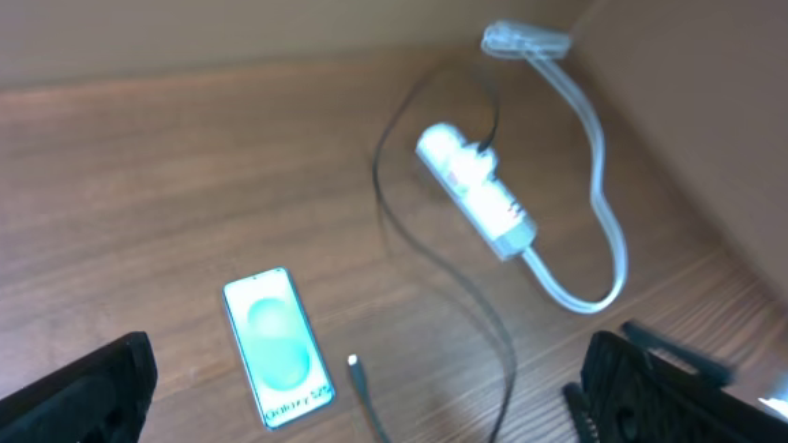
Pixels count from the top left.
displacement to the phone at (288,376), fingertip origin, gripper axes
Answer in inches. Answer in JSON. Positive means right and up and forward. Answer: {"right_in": -3.3, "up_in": -10.8, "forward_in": 9.4}
